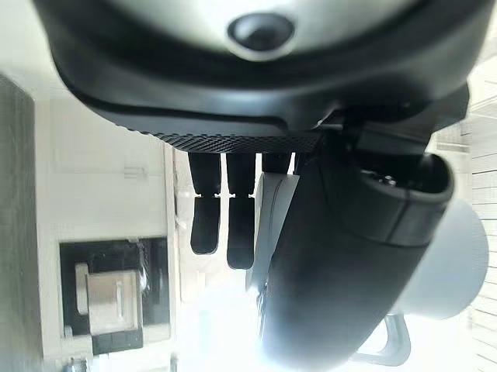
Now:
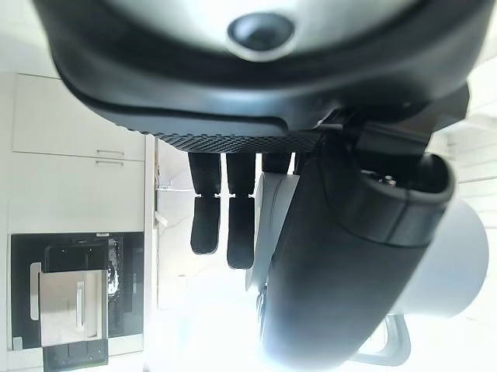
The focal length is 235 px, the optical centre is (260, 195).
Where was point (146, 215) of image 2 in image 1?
[168, 221]
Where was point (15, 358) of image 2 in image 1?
[67, 343]
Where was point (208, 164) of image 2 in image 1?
on the gripper
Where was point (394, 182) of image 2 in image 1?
on the gripper
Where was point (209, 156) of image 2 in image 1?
on the gripper
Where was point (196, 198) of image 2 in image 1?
on the gripper
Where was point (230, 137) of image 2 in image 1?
on the gripper
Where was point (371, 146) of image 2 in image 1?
on the gripper
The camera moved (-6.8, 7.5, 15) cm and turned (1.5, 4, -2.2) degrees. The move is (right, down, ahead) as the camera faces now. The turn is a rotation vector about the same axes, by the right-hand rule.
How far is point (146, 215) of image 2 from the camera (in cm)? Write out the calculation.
Match in image 1: (168, 221)
Lens distortion: small
Without the rotation = (168, 221) rotated by (-1.5, -4, 2.2) degrees = (147, 224)
Disparity in y = 224 - 215 = 9 px, too small to triangulate
Depth by eye: about 134.3 cm
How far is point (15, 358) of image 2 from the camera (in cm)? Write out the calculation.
Match in image 1: (67, 343)
Lens distortion: too large to triangulate
Depth by eye: about 108.4 cm
